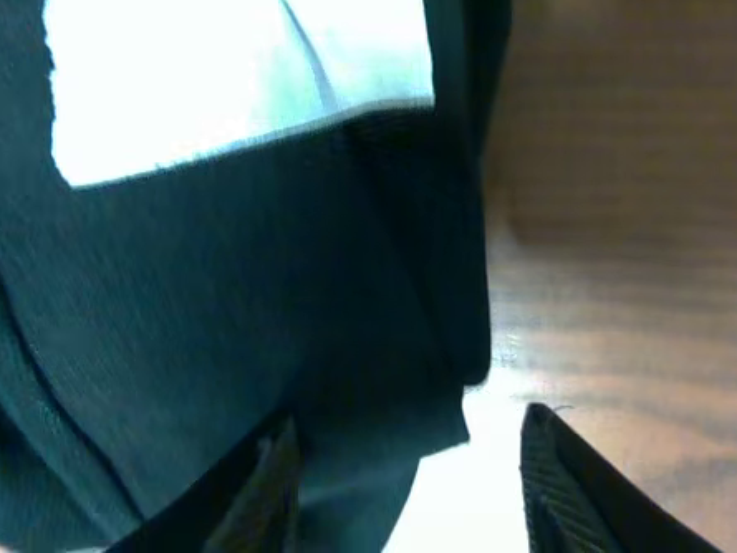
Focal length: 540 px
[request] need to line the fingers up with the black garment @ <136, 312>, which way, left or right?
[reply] left
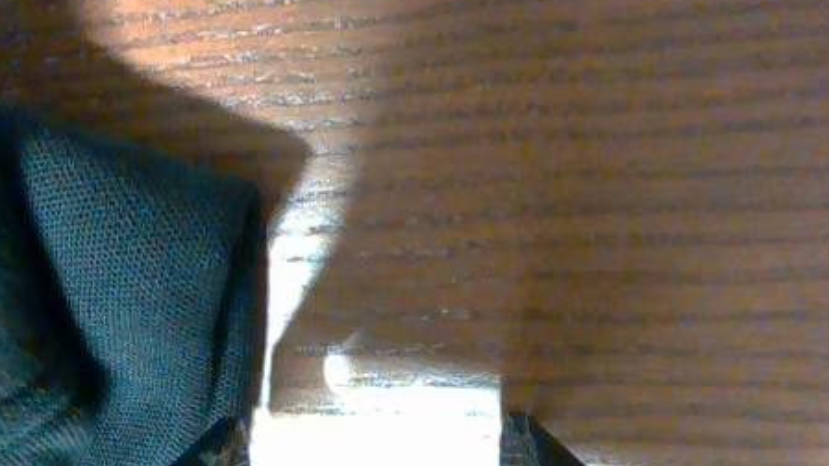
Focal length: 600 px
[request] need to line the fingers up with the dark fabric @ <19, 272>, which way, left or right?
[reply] left
